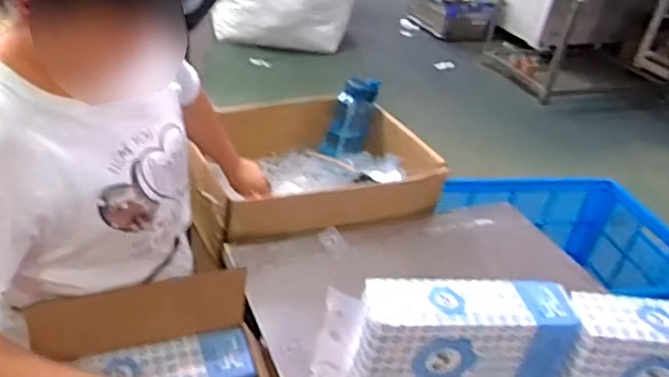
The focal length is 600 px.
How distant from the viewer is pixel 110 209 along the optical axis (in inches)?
31.18

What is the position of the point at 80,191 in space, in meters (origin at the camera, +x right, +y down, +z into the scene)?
(-0.332, 0.005, 0.749)

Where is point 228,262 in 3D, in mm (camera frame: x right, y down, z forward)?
(-229, 155, 1268)

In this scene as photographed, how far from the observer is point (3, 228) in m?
0.695

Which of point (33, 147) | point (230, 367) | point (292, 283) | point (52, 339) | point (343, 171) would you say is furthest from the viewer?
point (343, 171)

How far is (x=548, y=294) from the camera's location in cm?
109.0

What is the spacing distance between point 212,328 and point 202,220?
1.247 ft

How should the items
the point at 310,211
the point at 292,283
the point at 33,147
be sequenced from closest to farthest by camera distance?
the point at 33,147, the point at 292,283, the point at 310,211

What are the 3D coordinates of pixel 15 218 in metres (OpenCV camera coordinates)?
(-0.394, 0.038, 0.703)

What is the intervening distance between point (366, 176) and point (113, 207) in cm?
98.1

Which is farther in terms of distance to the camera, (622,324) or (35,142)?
(622,324)

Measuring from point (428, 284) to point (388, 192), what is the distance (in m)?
0.483

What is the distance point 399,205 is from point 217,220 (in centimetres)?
45.8

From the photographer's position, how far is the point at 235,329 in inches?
41.45

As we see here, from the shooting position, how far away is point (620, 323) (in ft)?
3.496

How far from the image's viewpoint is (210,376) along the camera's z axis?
0.977m

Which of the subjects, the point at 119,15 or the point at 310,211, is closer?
the point at 119,15

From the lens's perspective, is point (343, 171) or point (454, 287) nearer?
point (454, 287)

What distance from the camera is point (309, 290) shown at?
1288 millimetres

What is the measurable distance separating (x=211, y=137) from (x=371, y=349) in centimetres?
59.8

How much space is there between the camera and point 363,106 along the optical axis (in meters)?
1.784

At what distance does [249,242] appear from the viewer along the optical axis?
1.274m

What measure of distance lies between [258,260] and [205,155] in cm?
27.1
